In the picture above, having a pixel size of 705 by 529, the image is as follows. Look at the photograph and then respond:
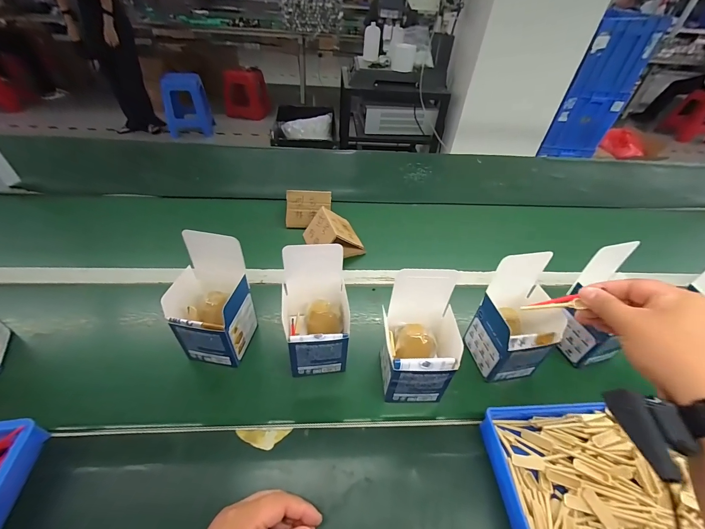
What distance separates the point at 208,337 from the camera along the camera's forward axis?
42.0cm

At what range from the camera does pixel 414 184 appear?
3.024 ft

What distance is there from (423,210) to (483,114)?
1.29 m

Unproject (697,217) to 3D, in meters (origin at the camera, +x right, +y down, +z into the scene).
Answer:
(1.121, -0.152, 0.998)

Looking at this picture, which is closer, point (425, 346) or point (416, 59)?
point (425, 346)

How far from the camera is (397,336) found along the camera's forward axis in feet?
1.41

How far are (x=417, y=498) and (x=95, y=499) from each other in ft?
1.16

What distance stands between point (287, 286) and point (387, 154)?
2.398 ft

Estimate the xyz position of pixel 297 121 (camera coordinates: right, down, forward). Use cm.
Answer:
(-44.6, -116.8, 250.4)

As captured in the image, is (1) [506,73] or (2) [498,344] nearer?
(2) [498,344]

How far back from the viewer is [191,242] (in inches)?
16.49

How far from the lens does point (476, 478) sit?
14.58 inches

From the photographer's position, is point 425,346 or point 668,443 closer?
point 668,443

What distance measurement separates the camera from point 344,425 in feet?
1.33

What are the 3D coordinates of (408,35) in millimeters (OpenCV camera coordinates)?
(349, -1421, 1905)

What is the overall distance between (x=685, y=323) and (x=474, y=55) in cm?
201.5

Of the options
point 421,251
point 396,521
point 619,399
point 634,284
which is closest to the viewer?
point 619,399

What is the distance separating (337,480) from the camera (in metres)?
0.36

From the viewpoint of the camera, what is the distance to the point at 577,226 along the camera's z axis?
110.3 cm

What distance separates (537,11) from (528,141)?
0.75 metres

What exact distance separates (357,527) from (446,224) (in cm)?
100.8

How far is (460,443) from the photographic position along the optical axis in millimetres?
397

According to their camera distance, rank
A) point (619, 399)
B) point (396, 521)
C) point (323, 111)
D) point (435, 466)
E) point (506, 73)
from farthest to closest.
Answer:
1. point (323, 111)
2. point (506, 73)
3. point (435, 466)
4. point (396, 521)
5. point (619, 399)
